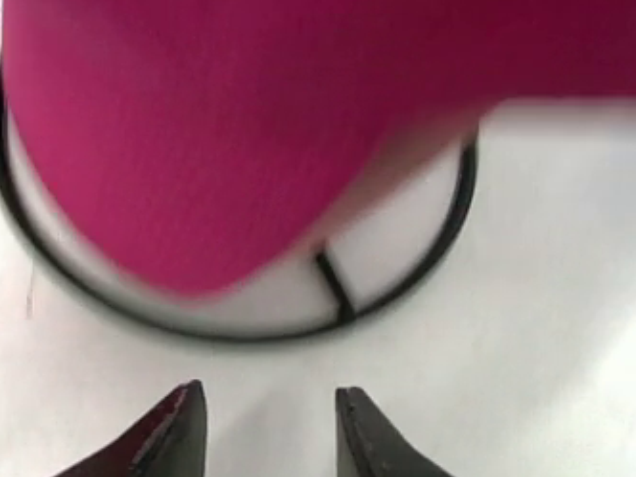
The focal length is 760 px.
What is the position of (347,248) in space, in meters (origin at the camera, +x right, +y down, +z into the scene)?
(0.008, 0.003, 0.218)

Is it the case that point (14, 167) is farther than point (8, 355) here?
Yes

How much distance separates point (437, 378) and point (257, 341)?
5.0 centimetres

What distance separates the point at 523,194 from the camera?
0.237 m

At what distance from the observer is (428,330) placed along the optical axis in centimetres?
21.0

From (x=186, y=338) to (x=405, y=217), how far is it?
74 mm

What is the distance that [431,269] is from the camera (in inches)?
8.62

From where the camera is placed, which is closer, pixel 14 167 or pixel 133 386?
pixel 133 386

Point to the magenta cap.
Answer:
[322,18]

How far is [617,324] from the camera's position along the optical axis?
221 millimetres

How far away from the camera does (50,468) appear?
6.91 inches

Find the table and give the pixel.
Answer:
(271,401)

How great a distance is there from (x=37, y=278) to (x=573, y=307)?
151 millimetres

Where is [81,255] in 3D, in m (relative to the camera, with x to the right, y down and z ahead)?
(-0.064, 0.005, 0.202)

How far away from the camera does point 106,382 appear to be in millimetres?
188

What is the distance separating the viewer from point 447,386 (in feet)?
0.666

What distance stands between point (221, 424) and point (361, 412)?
7.4cm

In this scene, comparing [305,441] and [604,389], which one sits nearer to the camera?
[305,441]

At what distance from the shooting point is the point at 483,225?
0.229m
